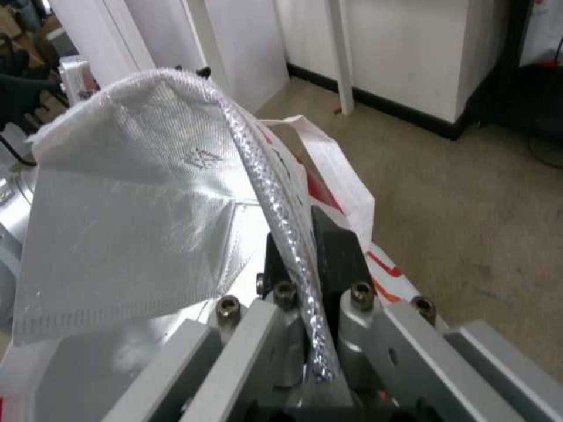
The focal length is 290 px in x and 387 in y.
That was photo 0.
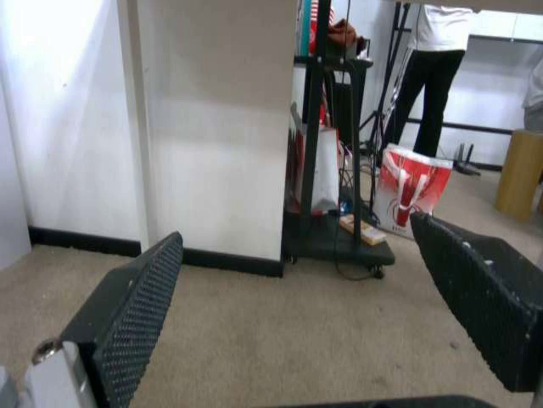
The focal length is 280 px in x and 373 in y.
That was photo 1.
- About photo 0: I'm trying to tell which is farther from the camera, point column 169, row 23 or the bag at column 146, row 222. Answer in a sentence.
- Ranking point column 169, row 23 and the bag at column 146, row 222 by depth, the farther comes out as point column 169, row 23.
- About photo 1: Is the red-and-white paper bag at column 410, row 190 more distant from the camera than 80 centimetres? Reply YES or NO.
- YES.
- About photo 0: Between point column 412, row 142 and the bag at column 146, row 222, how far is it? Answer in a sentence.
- Going straight from the bag at column 146, row 222 to point column 412, row 142 covers 104.1 centimetres.
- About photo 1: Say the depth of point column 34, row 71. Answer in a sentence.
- Point column 34, row 71 has a depth from the camera of 82.8 centimetres.
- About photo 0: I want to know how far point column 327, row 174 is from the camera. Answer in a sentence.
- Along the camera's viewing axis, point column 327, row 174 is 20.6 centimetres out.
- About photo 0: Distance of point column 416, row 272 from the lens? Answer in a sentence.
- The estimated depth of point column 416, row 272 from the camera is 79.0 centimetres.
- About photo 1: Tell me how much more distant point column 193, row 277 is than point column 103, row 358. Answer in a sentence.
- The range offset of point column 193, row 277 beyond point column 103, row 358 is 85.6 centimetres.
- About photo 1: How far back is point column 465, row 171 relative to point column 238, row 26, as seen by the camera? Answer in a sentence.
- The range offset of point column 465, row 171 beyond point column 238, row 26 is 187.0 centimetres.
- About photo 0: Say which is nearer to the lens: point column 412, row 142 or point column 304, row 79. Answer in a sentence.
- Looking at point column 412, row 142 and point column 304, row 79, what sits nearer the lens is point column 412, row 142.
